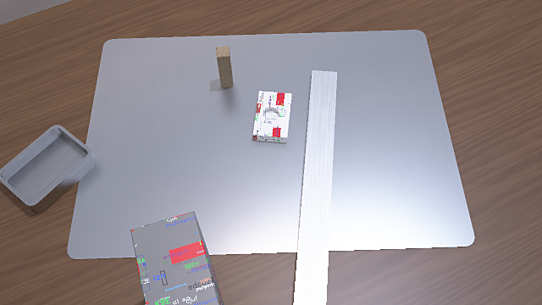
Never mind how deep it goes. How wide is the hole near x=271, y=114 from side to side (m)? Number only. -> 0.019
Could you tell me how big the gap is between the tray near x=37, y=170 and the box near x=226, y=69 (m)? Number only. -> 0.163
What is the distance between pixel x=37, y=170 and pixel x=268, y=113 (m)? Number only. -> 0.258
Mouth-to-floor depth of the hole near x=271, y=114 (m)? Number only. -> 0.007
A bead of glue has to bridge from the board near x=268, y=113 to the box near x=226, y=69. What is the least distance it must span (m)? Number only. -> 0.034
